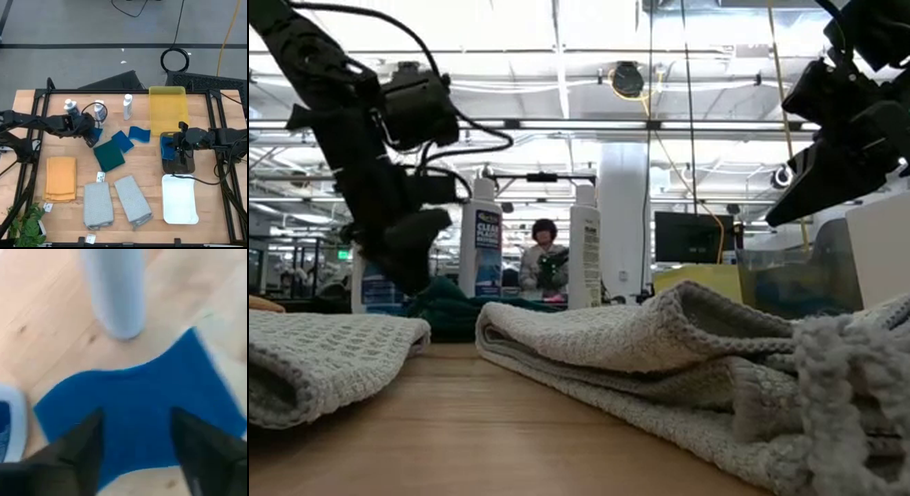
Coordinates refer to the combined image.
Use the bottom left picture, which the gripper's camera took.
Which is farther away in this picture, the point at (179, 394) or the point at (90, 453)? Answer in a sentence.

The point at (179, 394) is the farther one.

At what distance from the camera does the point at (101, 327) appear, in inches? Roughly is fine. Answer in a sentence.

It's about 6 inches away.

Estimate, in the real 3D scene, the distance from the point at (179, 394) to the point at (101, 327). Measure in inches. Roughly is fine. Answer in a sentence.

That's roughly 3 inches.

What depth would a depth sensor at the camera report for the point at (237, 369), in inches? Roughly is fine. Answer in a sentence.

That's 5 inches.

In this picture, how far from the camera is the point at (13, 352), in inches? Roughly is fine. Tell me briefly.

Looks like 6 inches.

